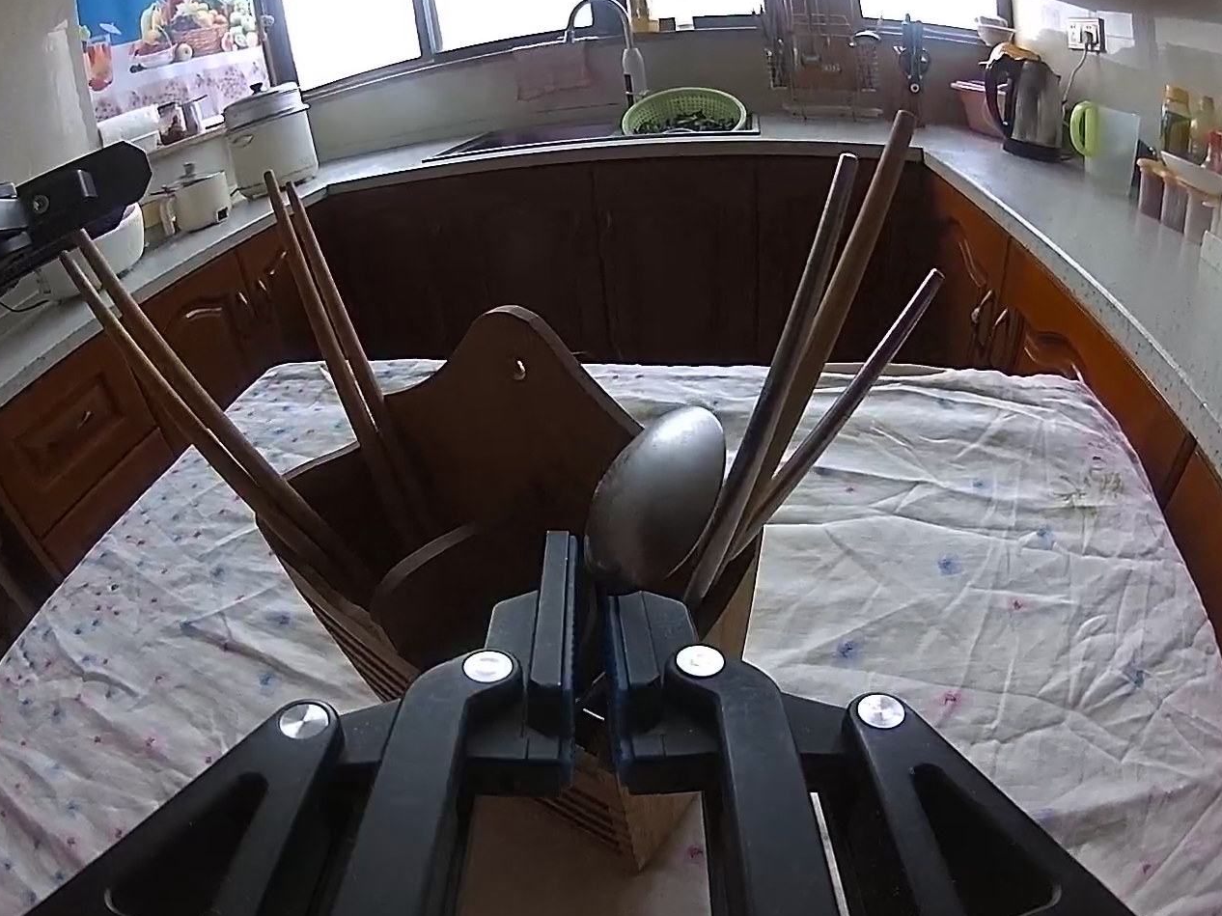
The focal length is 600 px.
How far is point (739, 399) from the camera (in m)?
0.421
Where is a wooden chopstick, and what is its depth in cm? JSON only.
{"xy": [138, 326], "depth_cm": 14.2}
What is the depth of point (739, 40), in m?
1.432
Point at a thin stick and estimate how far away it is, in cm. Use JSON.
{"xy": [402, 461], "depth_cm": 20.6}
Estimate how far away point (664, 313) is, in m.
1.373
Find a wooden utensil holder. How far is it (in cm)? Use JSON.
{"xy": [513, 439], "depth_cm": 17.3}
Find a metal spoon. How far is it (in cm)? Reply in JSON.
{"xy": [653, 500], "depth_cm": 10.7}
